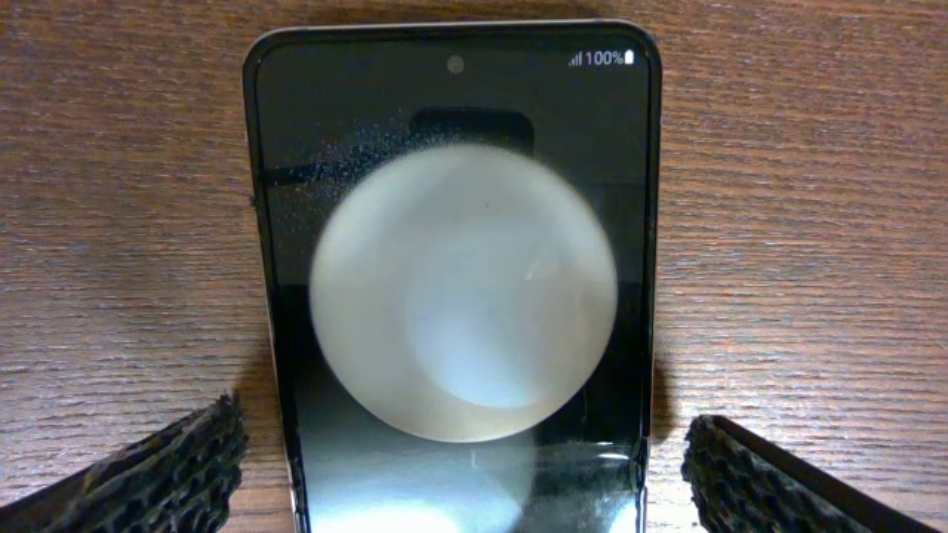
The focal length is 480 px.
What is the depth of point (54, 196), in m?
0.088
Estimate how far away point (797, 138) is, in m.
0.096
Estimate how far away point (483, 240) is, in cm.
8.7
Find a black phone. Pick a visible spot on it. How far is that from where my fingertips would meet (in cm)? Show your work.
Where the fingertips would meet: at (470, 438), depth ≈ 9.5 cm
Black phone: at (366, 95), depth ≈ 8.1 cm
Forward = object depth − fingertip depth = 8.1 − 9.5 = -1.4 cm
Right of the fingertips ≈ -1.7 cm
Down from the fingertips ≈ -6.3 cm
Total distance = √(forward² + right² + down²) = √((-1.4)² + (-1.7)² + (-6.3)²) = 6.7 cm
